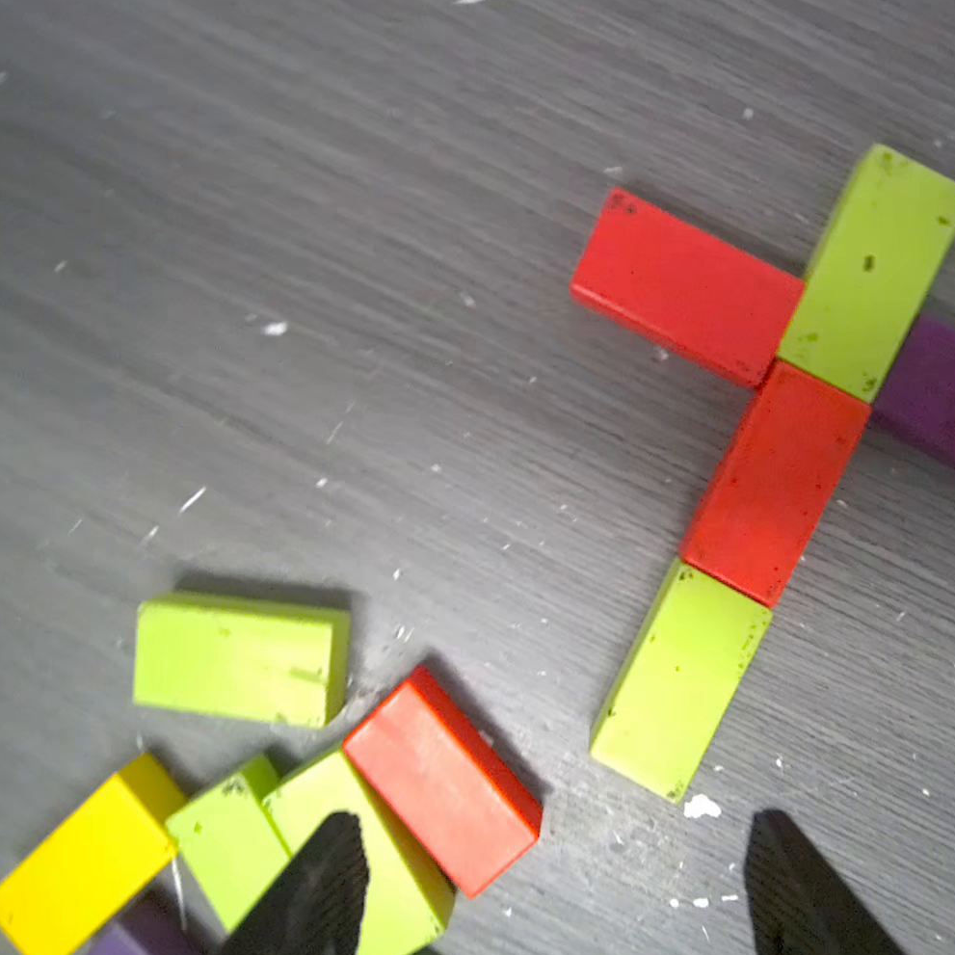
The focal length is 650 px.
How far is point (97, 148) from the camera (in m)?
0.205
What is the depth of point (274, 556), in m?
0.205
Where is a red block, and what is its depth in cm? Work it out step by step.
Position in the image: (660, 277)
Edges: (589, 241), (779, 337)
Apparent span = √((779 − 589)² + (337 − 241)²) = 213 px
True span ≈ 5.8 cm
Depth = focal length × true span ÷ apparent span = 650 × 5.8 ÷ 213 = 17.7 cm
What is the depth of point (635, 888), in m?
0.201
